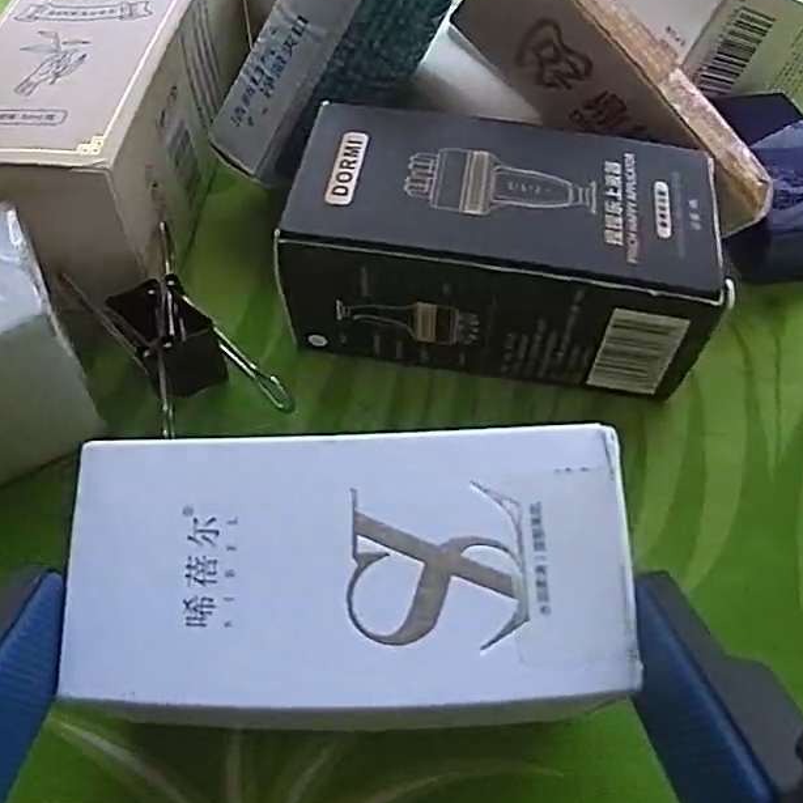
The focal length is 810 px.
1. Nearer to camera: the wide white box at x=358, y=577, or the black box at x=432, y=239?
Going with the wide white box.
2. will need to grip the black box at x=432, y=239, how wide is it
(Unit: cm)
That'd be about 5.1 centimetres.
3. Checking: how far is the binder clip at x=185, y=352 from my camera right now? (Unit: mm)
The binder clip at x=185, y=352 sits about 160 millimetres away.
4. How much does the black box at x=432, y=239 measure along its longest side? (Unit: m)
0.082 metres or so.
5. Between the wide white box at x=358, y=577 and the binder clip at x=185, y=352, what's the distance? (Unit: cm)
They're about 7.0 centimetres apart.
